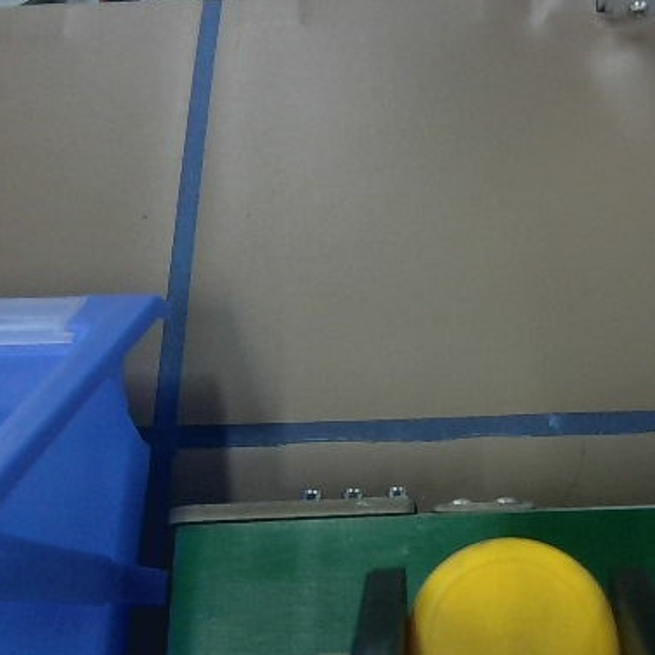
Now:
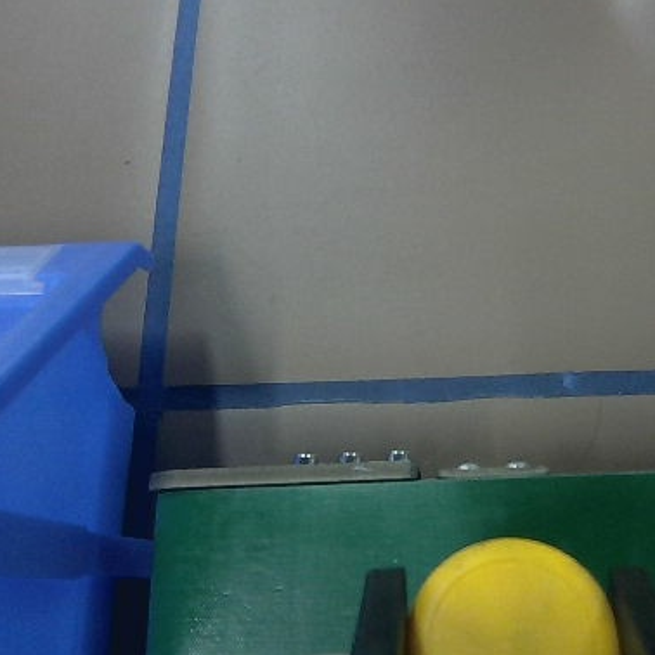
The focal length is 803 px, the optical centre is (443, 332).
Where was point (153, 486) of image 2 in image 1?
[173, 519]
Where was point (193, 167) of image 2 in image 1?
[206, 221]
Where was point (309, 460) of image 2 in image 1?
[315, 495]
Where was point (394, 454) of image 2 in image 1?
[393, 491]
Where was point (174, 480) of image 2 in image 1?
[191, 515]
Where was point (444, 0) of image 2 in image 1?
[439, 68]
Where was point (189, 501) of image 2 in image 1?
[206, 534]
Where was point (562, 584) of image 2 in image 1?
moved
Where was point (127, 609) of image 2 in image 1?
[143, 635]
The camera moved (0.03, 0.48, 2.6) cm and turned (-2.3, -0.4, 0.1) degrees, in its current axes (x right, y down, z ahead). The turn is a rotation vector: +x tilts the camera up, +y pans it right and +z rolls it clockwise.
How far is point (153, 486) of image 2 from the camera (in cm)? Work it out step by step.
In image 1: (173, 519)
Lens distortion: small
With the camera's turn undone = (173, 519) rotated by (2.3, 0.4, -0.1) degrees = (182, 485)
Disparity in x = 182 - 153 = 29 px
Pixels from centre = 182 - 443 = -261 px
Depth = (focal length * move right - pixels from centre * move ahead) / disparity = (803 * 0.03 - (-261) * 2.6) / 29 = (24.09 - (-678.6)) / 29 = 702.69 / 29 = 24.2 cm
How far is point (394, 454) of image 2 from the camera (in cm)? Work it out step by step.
In image 1: (393, 491)
Lens distortion: small
With the camera's turn undone = (393, 491) rotated by (2.3, 0.4, -0.1) degrees = (399, 458)
Disparity in x = 399 - 394 = 5 px, too small to triangulate
Depth by eye ≈ 30.4 cm
